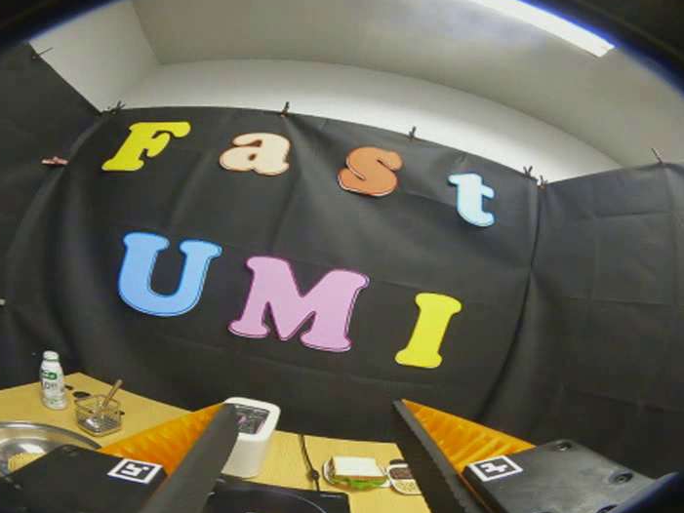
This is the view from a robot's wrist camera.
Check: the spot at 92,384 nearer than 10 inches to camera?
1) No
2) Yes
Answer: 1)
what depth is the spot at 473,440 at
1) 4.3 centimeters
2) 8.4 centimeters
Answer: 2)
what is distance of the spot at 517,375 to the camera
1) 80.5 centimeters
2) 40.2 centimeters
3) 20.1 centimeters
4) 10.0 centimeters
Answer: 1)
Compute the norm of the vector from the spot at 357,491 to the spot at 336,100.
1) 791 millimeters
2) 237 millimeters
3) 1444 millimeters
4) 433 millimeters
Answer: 3)
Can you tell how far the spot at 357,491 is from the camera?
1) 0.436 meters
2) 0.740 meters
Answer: 1)
